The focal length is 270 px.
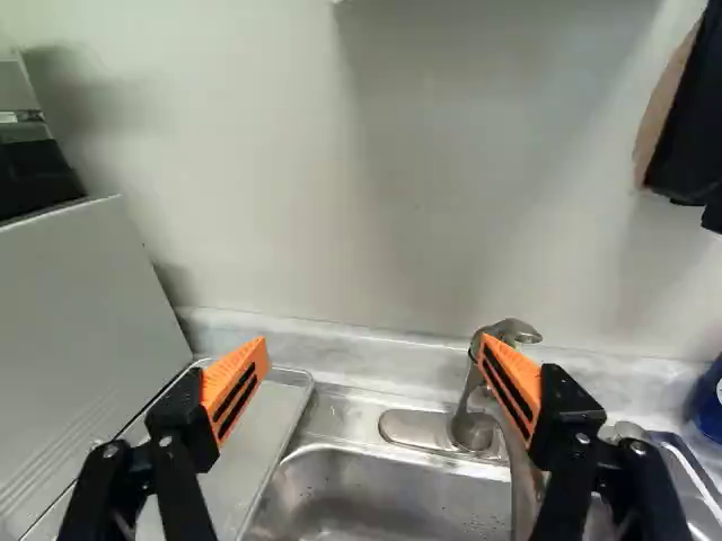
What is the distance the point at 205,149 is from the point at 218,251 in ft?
0.514

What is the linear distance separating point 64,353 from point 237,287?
22.4 centimetres

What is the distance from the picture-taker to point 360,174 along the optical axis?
1.132ft

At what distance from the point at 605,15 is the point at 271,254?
46.8 centimetres

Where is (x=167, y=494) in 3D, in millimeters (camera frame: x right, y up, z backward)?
(-67, -70, -87)

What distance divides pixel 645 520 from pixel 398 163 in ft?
1.110

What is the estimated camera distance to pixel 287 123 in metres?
0.330

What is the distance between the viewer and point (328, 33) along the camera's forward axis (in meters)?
0.278

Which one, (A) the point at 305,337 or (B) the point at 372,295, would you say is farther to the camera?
(A) the point at 305,337

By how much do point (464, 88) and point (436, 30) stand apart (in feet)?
0.195

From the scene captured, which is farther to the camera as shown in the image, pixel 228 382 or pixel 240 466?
pixel 240 466

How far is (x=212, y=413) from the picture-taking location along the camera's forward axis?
120 mm

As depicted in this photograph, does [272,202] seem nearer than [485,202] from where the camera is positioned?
No

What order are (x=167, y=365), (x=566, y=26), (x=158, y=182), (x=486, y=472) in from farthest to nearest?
(x=167, y=365), (x=158, y=182), (x=486, y=472), (x=566, y=26)

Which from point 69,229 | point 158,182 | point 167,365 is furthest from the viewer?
point 167,365

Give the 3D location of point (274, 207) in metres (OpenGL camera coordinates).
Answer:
(-0.139, 0.107, -0.390)

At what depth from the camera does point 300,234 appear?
0.403 meters

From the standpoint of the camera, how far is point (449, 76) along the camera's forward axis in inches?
11.00

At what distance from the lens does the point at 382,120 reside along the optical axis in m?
0.310

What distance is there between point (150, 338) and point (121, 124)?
0.309m

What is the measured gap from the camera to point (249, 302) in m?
0.489

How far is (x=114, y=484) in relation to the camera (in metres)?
0.091

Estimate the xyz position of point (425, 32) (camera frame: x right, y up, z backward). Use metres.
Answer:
(0.055, 0.250, -0.265)
